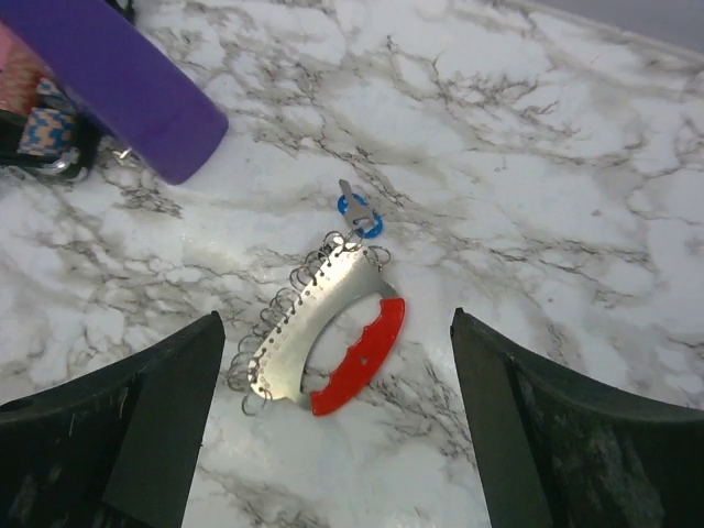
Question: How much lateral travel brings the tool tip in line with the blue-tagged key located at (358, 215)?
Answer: Right 0.010 m

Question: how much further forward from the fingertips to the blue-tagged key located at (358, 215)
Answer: Around 0.200 m

